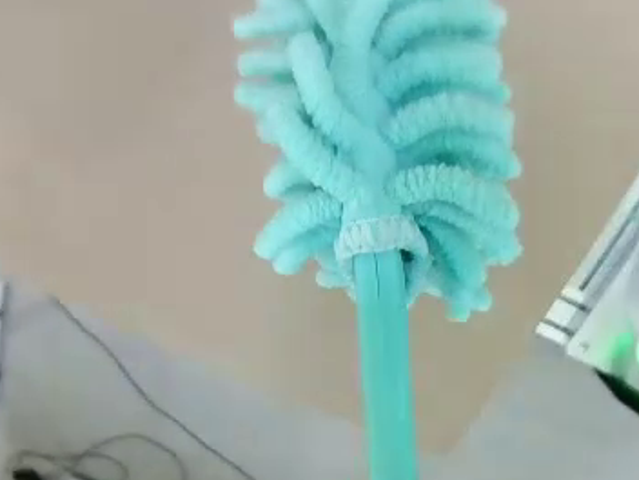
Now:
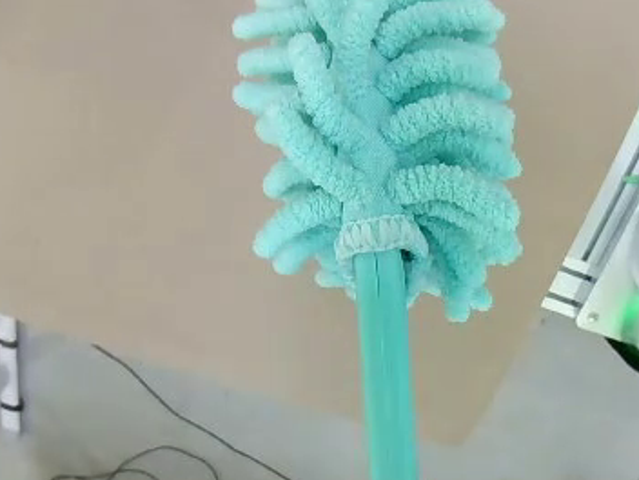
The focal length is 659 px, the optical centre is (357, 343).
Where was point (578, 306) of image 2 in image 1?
[570, 334]
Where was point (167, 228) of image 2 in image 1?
[184, 208]
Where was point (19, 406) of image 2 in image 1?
out of view
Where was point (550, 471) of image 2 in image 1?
out of view
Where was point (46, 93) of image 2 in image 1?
[82, 60]
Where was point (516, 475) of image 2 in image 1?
out of view
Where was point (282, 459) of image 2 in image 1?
[252, 460]
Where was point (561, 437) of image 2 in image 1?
[532, 468]
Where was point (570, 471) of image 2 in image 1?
out of view
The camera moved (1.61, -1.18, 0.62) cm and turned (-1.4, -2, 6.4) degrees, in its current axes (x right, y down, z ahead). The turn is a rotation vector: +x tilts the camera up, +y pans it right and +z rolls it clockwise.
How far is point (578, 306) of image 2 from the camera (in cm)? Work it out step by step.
Match in image 1: (570, 334)
Lens distortion: too large to triangulate
Depth ≈ 62.5 cm
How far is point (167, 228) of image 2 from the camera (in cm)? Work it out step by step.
Match in image 1: (184, 208)
Lens distortion: too large to triangulate
Depth ≈ 44.9 cm
